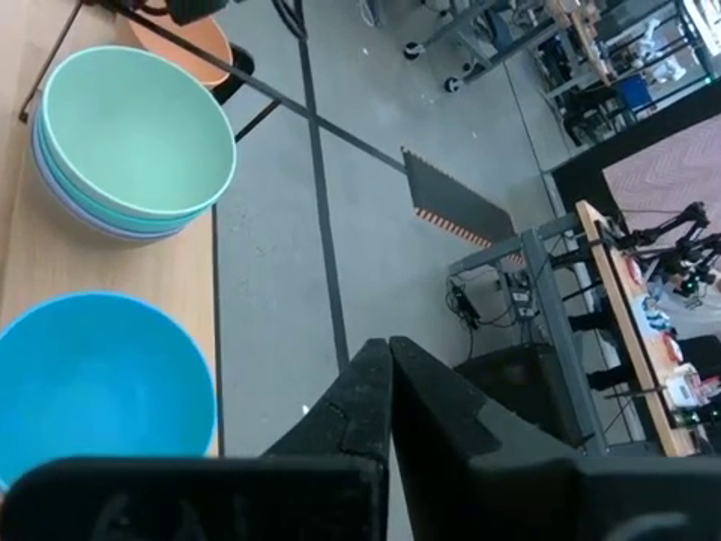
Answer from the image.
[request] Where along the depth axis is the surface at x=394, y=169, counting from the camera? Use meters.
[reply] 2.836 m.
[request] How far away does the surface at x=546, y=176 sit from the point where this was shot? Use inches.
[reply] 202.4 in.
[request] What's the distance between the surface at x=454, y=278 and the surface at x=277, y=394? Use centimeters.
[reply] 153.1 cm.
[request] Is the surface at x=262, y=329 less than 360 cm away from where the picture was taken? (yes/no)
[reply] Yes.
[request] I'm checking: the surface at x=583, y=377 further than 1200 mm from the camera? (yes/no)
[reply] Yes.
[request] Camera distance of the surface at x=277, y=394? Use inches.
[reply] 64.6 in.
